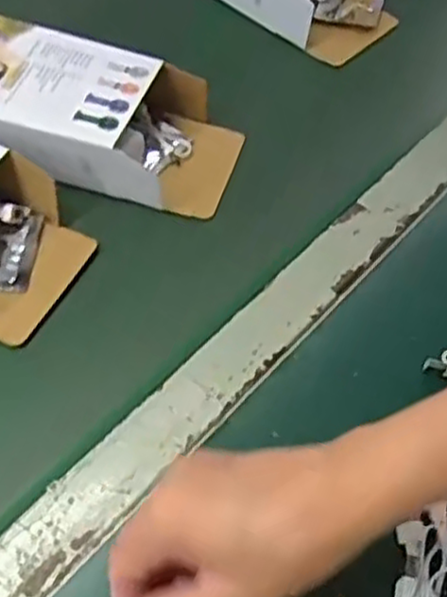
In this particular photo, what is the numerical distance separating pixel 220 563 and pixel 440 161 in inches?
14.64

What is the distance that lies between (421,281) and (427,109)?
9.07 inches

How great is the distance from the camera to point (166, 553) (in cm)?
30.0

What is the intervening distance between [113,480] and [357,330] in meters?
0.178

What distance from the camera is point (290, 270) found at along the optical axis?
1.567 ft

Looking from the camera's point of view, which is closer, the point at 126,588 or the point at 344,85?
the point at 126,588

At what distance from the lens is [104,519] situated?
37.8 centimetres

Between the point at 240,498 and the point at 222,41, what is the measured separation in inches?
18.21

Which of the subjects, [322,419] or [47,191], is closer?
[322,419]

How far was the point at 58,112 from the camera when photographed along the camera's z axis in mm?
493

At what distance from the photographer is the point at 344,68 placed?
2.038 ft

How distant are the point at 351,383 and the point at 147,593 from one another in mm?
183

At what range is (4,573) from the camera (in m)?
0.360

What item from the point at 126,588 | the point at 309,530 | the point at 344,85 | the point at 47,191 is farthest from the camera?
the point at 344,85

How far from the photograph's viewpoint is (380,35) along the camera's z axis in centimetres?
64.6

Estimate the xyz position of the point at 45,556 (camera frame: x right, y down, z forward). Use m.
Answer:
(-0.091, 0.132, 0.366)

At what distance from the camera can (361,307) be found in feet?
1.544

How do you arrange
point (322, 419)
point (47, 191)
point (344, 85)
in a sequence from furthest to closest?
point (344, 85) → point (47, 191) → point (322, 419)

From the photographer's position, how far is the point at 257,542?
28.3 centimetres

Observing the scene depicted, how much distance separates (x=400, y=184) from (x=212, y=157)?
0.137 m

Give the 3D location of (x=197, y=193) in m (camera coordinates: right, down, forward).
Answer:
(-0.018, -0.072, 0.514)

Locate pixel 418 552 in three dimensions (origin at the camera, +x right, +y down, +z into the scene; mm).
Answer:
(100, 131, 368)

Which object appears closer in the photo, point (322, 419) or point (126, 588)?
point (126, 588)
